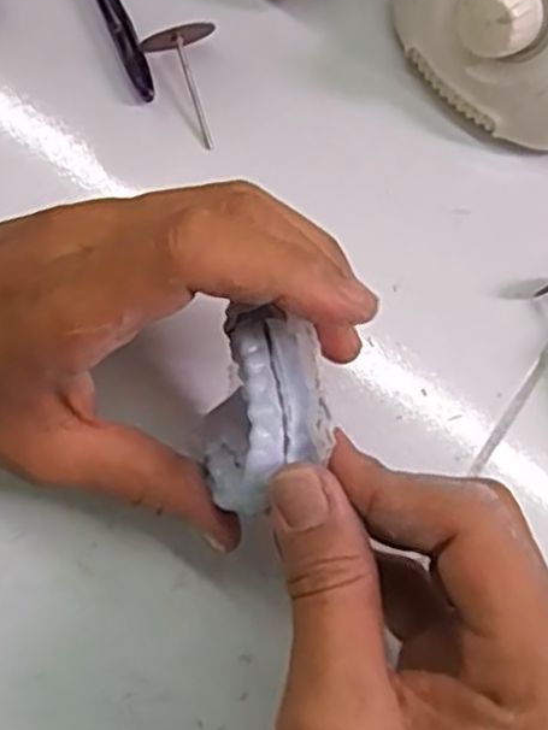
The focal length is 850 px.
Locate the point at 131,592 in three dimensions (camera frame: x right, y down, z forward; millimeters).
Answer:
(-49, 78, 308)

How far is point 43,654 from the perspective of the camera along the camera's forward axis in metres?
0.305

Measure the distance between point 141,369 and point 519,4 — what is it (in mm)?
189

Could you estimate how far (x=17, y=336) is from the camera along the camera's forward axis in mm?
231

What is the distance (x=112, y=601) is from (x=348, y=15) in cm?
24.7

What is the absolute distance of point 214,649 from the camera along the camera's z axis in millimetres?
304

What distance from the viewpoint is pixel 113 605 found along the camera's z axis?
1.008 feet

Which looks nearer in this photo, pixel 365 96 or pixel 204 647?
pixel 204 647

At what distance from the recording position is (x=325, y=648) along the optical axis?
0.215m

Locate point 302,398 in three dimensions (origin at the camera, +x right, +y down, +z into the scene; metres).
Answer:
(0.008, 0.009, 0.244)

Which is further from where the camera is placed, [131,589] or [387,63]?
[387,63]

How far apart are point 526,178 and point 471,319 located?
0.063 metres

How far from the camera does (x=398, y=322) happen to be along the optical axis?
322mm

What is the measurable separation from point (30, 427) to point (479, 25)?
0.198 m

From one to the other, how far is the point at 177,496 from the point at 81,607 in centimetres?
6.8

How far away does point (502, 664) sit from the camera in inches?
8.12

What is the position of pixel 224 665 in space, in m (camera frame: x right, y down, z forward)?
(-0.017, 0.102, 0.304)

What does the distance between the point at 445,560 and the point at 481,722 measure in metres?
0.036

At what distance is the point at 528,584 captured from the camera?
0.688 feet

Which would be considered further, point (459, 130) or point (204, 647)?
point (459, 130)

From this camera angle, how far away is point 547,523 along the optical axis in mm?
310
